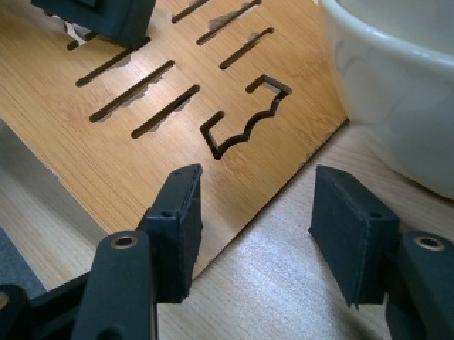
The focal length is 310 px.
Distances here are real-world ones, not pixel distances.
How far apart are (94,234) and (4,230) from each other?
5.1 cm

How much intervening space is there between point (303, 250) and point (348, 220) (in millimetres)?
39

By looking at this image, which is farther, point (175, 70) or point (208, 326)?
point (175, 70)

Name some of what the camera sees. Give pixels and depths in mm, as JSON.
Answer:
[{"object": "bowl", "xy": [443, 121], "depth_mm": 63}]

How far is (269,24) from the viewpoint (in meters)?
0.145

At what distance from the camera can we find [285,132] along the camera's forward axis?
0.112 meters

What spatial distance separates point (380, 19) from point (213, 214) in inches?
2.63

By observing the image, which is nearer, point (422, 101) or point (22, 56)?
point (422, 101)

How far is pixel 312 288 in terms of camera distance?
0.323 ft

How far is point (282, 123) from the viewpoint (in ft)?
0.376

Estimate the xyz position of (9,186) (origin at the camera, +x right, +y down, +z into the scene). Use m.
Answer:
(-0.116, 0.009, 0.164)

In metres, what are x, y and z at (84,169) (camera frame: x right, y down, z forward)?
(-0.046, 0.000, 0.100)

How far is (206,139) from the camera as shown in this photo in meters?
0.112

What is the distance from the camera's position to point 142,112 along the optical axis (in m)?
0.116

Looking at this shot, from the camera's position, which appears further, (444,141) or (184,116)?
(184,116)

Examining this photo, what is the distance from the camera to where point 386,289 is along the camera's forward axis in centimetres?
6.7

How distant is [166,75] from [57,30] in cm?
5.1

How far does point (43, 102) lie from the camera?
0.111 m
